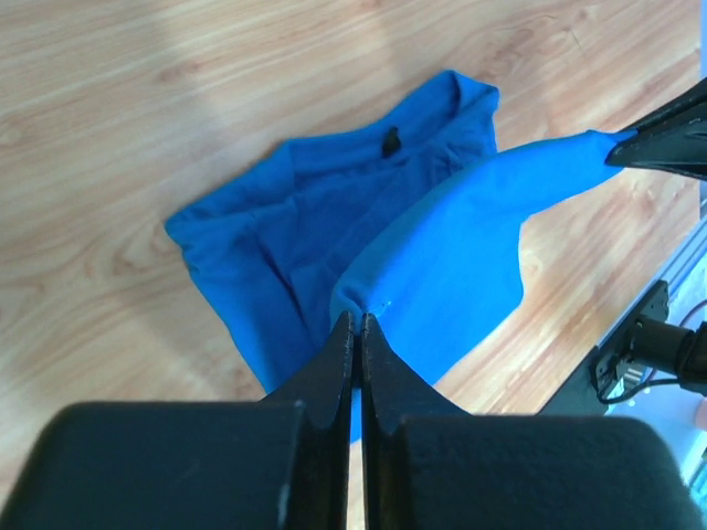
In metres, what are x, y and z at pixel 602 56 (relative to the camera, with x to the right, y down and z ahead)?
(0.243, -0.213, 0.428)

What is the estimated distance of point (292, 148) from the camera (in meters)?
0.250

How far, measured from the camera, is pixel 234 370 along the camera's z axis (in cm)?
26.2

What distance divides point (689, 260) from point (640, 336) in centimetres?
21.9

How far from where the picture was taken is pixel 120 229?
0.697 ft

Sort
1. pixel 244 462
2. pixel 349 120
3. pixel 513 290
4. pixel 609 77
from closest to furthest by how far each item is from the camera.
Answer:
pixel 244 462
pixel 349 120
pixel 513 290
pixel 609 77

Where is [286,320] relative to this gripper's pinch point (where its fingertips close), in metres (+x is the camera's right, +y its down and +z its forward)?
(-0.044, 0.011, 0.111)

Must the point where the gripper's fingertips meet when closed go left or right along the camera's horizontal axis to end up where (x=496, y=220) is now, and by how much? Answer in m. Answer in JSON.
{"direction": "right", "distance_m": 0.068}

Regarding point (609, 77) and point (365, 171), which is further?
point (609, 77)

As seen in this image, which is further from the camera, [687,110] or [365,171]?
[365,171]

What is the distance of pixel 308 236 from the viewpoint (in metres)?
0.263

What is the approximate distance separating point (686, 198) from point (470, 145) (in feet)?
1.617

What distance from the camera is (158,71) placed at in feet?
0.685

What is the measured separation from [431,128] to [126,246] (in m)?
0.214

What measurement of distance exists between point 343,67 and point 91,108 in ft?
0.467

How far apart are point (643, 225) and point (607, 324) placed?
13.9cm

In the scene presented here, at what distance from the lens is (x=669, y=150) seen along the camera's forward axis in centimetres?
22.4

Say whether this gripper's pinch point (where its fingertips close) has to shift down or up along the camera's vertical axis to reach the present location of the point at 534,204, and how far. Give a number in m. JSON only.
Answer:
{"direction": "up", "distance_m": 0.052}

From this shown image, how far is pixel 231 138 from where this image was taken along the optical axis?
235 mm

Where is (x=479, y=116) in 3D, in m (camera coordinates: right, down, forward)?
(0.090, -0.115, 0.325)

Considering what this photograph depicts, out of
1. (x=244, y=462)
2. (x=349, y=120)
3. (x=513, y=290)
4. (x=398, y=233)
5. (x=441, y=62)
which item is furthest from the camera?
(x=513, y=290)

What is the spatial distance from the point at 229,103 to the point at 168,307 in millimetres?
115

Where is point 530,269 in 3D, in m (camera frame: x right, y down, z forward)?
(0.168, 0.002, 0.426)

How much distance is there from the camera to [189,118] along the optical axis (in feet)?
0.725

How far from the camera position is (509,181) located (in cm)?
19.9

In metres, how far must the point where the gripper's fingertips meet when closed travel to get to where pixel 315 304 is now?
0.123

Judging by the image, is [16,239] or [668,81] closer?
[16,239]
